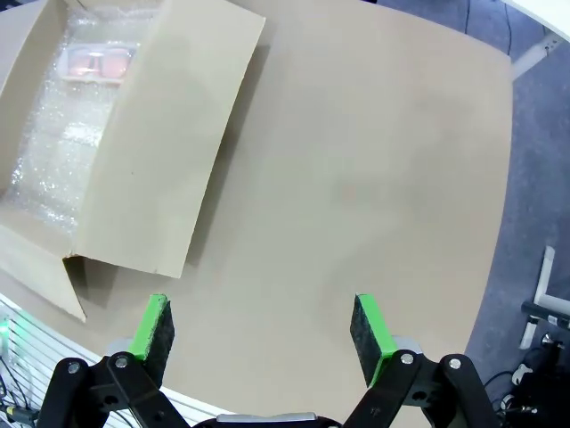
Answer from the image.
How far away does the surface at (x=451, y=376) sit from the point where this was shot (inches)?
3.3
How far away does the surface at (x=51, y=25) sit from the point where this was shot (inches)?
13.8
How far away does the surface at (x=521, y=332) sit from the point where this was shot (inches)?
46.2
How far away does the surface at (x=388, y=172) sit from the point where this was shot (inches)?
14.6
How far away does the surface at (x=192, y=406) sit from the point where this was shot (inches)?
15.1
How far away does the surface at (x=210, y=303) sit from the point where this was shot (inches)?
14.9
